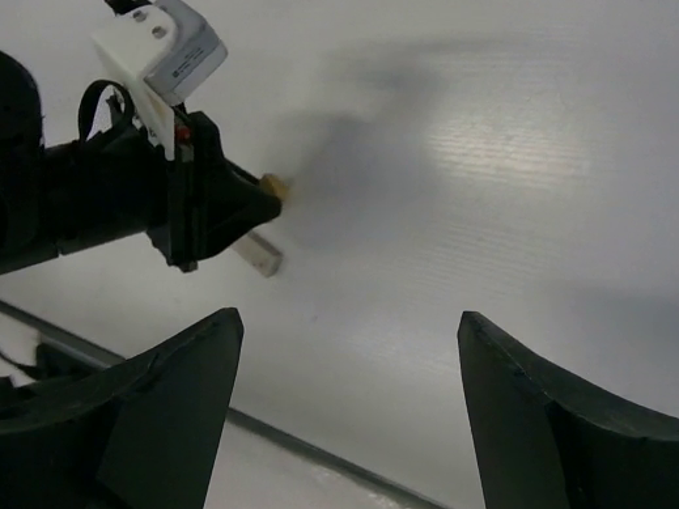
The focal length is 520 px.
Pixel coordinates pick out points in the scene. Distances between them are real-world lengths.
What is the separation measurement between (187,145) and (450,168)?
0.16m

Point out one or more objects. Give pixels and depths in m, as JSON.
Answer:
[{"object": "pale block", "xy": [259, 257], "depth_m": 0.424}]

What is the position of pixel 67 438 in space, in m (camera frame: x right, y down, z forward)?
(-0.035, 0.023, 0.067)

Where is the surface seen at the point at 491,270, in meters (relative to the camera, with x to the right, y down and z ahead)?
(0.098, 0.010, 0.327)

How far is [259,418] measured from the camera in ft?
1.51

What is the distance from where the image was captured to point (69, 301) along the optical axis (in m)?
0.61

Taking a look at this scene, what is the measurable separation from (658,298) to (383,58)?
0.23 meters

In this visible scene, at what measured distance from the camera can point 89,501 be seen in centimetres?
7.2

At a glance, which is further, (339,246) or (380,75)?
(339,246)

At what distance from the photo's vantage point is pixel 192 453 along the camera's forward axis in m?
0.11

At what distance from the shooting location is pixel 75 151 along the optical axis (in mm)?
279

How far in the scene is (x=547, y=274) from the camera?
307mm

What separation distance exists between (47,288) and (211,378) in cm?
60.1

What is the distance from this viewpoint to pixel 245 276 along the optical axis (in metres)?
0.45

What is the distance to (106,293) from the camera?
1.861 ft

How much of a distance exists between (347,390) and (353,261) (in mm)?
103

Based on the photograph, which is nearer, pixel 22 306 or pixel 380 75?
pixel 380 75

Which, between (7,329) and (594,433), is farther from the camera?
(7,329)
